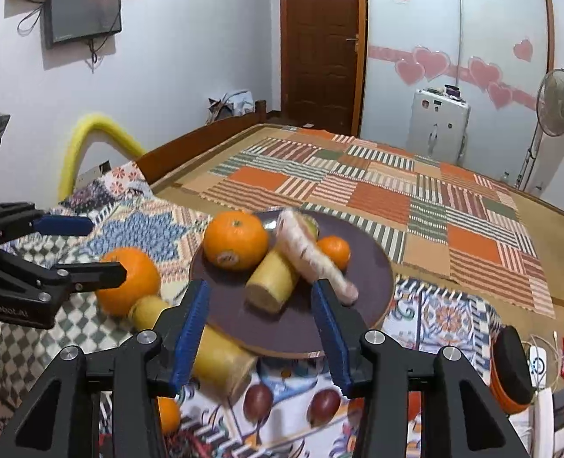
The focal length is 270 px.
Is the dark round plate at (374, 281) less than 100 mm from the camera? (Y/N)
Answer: N
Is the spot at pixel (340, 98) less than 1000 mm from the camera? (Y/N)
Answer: N
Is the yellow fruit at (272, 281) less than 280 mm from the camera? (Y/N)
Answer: Y
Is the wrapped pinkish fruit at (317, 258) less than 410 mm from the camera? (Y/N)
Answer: Y
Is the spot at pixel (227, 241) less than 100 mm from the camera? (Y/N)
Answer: N
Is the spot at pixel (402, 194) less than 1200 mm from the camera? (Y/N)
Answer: Y
